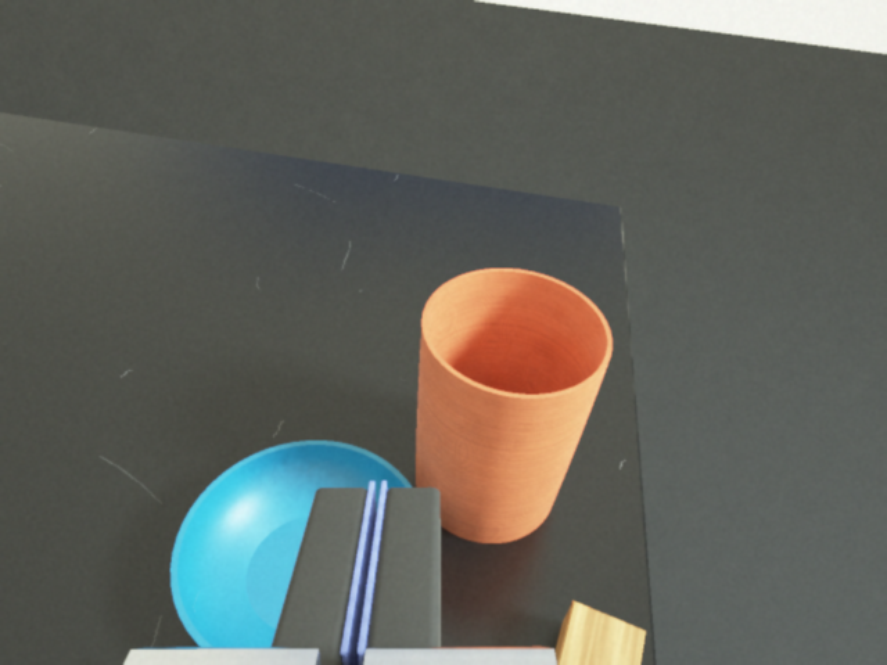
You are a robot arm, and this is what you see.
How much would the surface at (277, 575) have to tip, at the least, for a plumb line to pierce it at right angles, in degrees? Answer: 0 deg
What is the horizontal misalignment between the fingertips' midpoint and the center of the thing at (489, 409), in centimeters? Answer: 15.1 cm
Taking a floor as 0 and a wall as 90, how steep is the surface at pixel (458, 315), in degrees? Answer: 90 deg
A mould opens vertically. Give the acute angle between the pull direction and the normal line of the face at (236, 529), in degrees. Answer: 34 deg
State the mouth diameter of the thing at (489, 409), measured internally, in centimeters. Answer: 7.6 cm
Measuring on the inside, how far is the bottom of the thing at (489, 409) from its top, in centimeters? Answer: 10.4 cm
